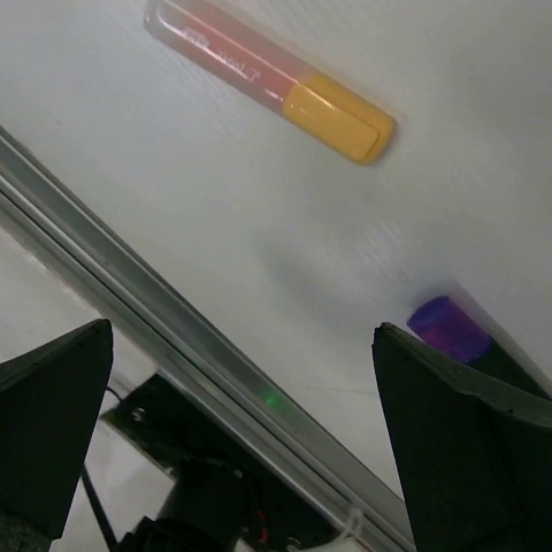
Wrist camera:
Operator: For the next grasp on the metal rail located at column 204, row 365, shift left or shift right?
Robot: left
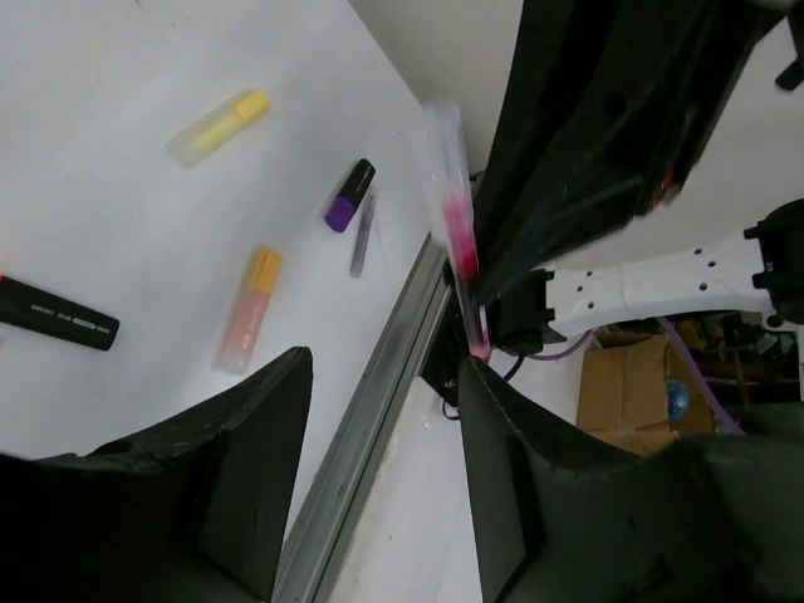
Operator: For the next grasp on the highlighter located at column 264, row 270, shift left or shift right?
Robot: left
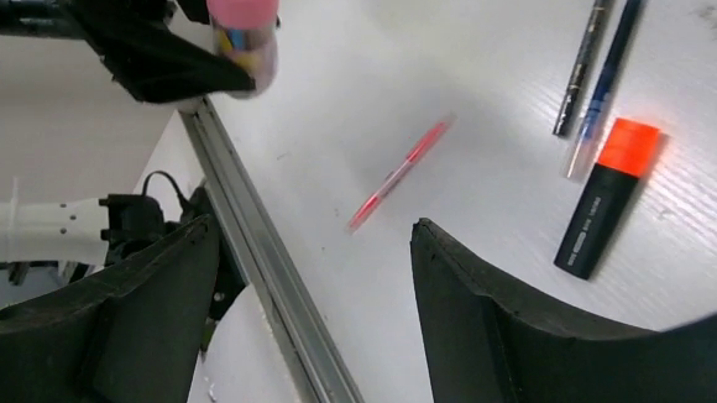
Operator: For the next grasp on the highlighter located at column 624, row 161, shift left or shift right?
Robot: right
